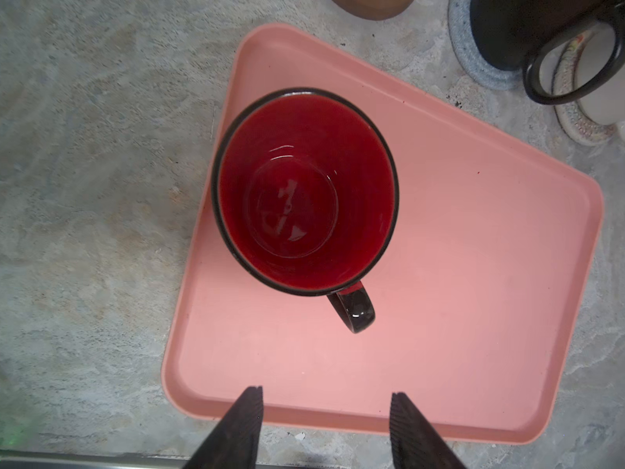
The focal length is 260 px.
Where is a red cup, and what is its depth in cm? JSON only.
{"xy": [306, 181], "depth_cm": 19.9}
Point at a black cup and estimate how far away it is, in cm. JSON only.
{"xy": [519, 30], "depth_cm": 20.9}
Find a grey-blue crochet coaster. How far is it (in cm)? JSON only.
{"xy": [491, 77], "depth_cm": 24.2}
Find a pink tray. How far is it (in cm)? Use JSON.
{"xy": [475, 282], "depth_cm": 25.8}
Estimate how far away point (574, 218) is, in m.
0.284
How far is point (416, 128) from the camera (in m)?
0.228
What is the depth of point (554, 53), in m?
0.264
